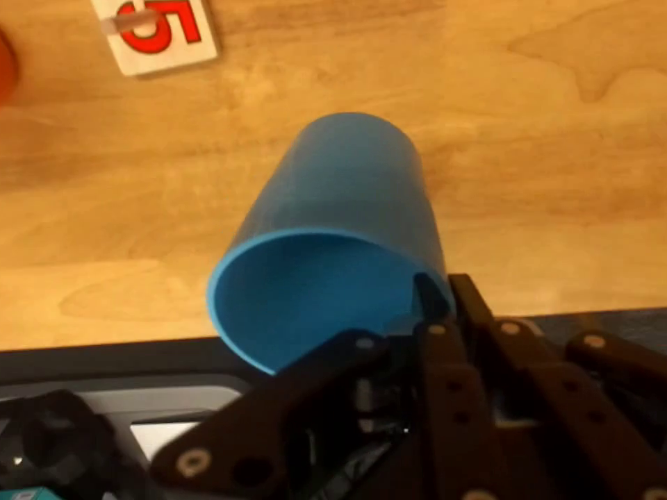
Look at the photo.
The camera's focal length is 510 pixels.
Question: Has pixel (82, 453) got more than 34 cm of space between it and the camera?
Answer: yep

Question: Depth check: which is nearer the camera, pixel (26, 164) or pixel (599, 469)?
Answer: pixel (599, 469)

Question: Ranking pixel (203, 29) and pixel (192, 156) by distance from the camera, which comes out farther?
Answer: pixel (192, 156)

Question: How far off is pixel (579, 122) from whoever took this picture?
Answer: 29 cm

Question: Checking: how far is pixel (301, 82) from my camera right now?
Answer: 29 cm

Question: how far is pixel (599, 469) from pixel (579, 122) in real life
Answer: 26 cm

